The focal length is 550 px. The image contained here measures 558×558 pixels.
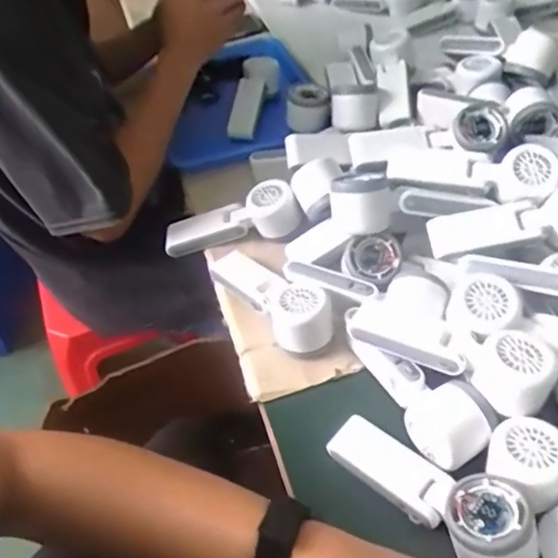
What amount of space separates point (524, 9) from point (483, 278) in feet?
2.203

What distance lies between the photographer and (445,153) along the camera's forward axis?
59.9 centimetres

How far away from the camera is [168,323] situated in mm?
962

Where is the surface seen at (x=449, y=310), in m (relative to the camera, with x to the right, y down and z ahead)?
(0.154, 0.028, 0.498)

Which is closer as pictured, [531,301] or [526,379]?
[526,379]

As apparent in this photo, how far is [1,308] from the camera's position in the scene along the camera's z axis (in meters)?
1.645

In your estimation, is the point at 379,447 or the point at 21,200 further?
the point at 21,200

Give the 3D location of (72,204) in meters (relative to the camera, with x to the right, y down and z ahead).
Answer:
(-0.269, -0.098, 0.718)

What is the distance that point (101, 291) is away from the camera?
2.952ft

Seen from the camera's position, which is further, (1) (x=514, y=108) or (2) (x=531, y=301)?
(1) (x=514, y=108)

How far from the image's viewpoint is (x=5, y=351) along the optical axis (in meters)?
1.694

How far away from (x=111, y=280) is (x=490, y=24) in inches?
29.59

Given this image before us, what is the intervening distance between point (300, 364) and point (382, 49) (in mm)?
494

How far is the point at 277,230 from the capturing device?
0.669 meters

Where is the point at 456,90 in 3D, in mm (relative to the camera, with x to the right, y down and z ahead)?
(238, -253, 739)

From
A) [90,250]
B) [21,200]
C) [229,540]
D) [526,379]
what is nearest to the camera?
[229,540]

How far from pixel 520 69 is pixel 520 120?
0.116m

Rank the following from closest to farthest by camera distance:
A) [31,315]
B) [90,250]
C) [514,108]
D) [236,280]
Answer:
[236,280]
[514,108]
[90,250]
[31,315]

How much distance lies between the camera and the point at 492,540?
1.200 feet

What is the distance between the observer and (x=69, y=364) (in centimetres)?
107.2

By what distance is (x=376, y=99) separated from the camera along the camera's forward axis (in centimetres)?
71.3

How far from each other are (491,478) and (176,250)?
1.476 ft

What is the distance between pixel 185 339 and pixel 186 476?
2.077 ft
